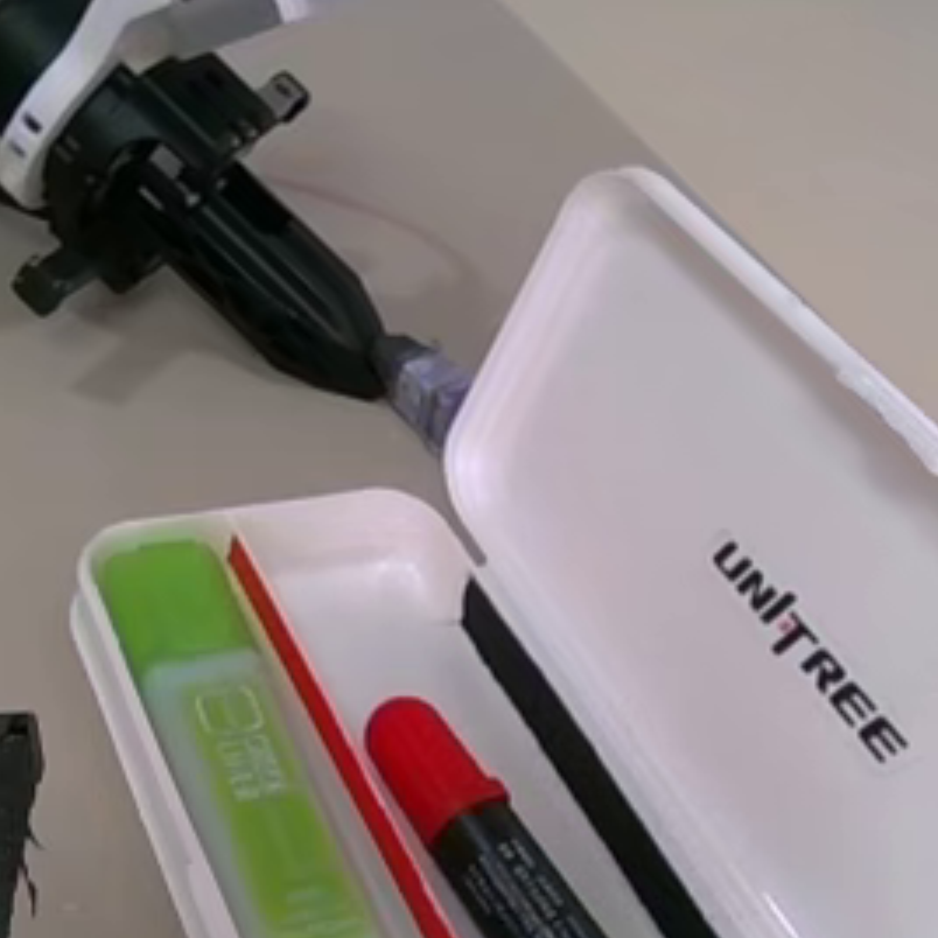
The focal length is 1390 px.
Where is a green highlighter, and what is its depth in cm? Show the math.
Pixel: (176, 607)
Endpoints: (188, 802), (294, 757)
Apparent span = √((294 − 188)² + (802 − 757)²) = 115 px
Real span ≈ 2.2 cm
Distance = focal length × real span ÷ apparent span = 1390 × 2.2 ÷ 115 = 26.6 cm
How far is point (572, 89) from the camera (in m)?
0.620
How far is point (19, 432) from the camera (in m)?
0.361
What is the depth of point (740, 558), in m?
0.266
